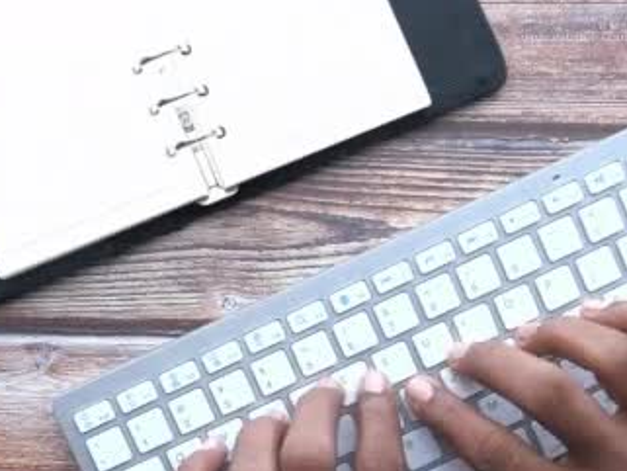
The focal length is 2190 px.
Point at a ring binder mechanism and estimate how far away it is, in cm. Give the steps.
Pixel: (192, 128)
Edges: (161, 53), (221, 200)
Span in the image = √((221 − 161)² + (200 − 53)²) = 159 px
Real span ≈ 6.8 cm
Depth = focal length × real span / span in the image = 2190 × 6.8 / 159 = 93.7 cm
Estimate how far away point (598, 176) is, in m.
0.929
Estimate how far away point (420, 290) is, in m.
0.929
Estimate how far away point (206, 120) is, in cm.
94.6
